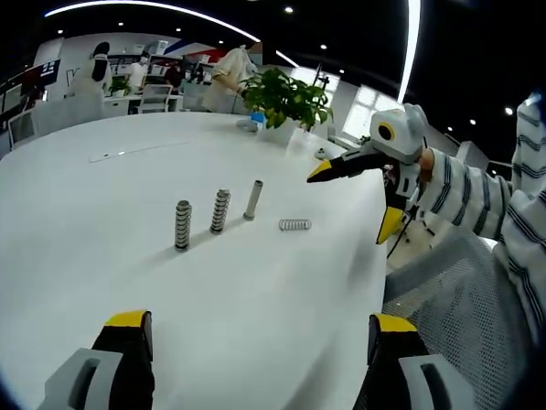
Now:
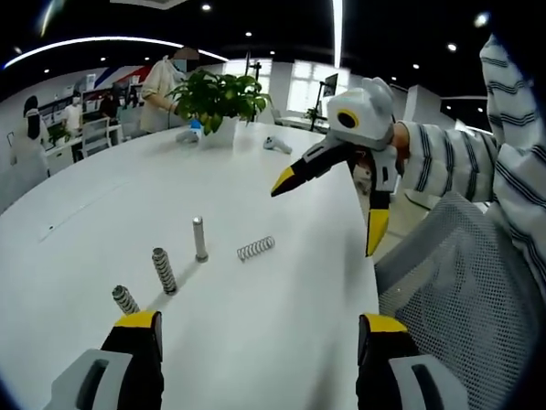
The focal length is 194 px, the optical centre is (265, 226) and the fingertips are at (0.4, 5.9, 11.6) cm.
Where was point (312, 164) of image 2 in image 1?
[348, 163]
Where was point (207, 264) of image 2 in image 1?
[251, 223]
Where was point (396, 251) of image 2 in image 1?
[405, 268]
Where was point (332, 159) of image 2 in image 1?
[365, 165]
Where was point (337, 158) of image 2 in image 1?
[369, 165]
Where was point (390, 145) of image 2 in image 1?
[416, 162]
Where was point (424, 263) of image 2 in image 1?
[427, 284]
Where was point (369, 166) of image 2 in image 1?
[395, 176]
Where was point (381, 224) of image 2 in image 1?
[395, 220]
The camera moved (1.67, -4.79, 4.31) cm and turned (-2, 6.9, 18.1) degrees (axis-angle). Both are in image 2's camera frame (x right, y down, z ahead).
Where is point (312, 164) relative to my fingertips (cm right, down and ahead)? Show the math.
Match in image 1: (348, 163)
Lens distortion: too large to triangulate
Depth ≈ 25.1 cm
Right of the camera ≈ 6.4 cm
Down from the camera ≈ -8.6 cm
Offset = (right, down, depth) - fingertips = (6.4, -8.6, 25.1) - (0.4, 5.9, 11.6) = (6.0, -14.5, 13.5) cm
Between the fingers? no
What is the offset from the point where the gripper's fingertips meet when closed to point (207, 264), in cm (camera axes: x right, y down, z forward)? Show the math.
Match in image 1: (251, 223)
Lens distortion: small
With the camera's turn undone = (251, 223) rotated by (2, -6.9, -18.1) degrees = (226, 225)
Parallax in y = 225 - 264 = -39 px
Pixels from centre = 225 - 226 = -1 px
Depth = (focal length · move down - pixels from centre · move ahead) / parallax = (194 · (-4.79) - (-1) · 4.31) / (-39) = (-929.26 - (-4.31)) / (-39) = -924.95 / (-39) = 23.7 cm
Right of the camera ≈ -7.5 cm
Down from the camera ≈ 4.8 cm
Offset = (right, down, depth) - fingertips = (-7.5, 4.8, 23.7) - (0.4, 5.9, 11.6) = (-7.9, -1.1, 12.1) cm
Between the fingers? no
